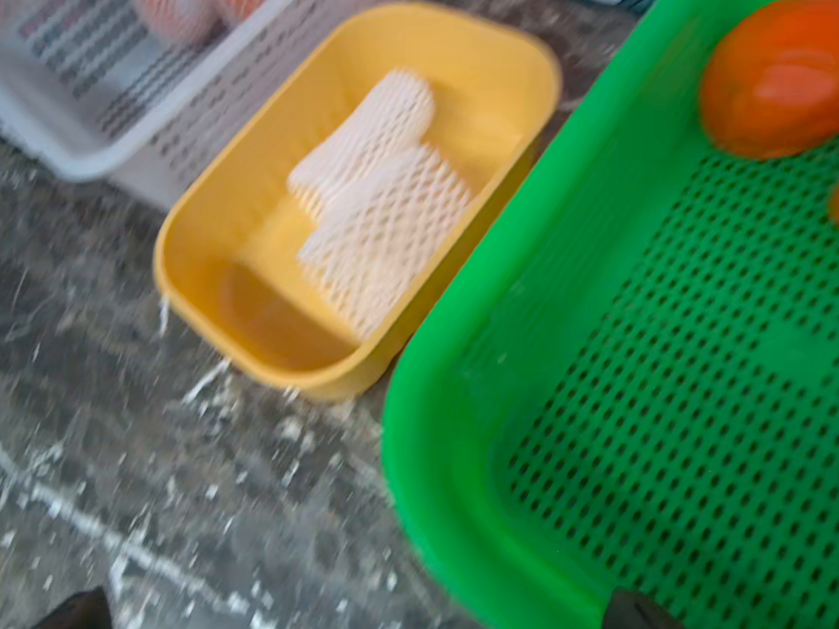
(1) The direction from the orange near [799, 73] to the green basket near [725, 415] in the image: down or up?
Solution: down
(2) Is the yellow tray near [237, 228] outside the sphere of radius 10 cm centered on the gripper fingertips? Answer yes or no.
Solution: Yes
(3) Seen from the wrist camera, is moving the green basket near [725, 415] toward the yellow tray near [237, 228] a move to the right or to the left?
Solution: left
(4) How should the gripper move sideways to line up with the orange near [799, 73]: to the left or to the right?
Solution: right
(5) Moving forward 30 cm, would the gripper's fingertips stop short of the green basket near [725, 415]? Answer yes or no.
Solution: No
